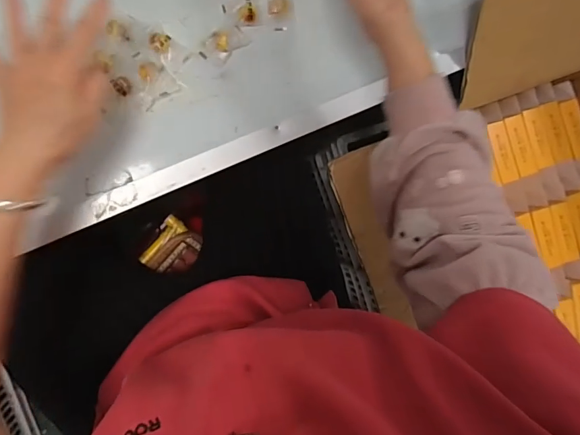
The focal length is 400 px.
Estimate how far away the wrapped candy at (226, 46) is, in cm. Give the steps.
Edge pixels: (203, 58), (241, 29)
Actual size ≈ 5.1 cm
Size in the image = √((241 − 203)² + (58 − 29)²) = 48 px
Depth = focal length × actual size / size in the image = 400 × 5.1 / 48 = 42.5 cm
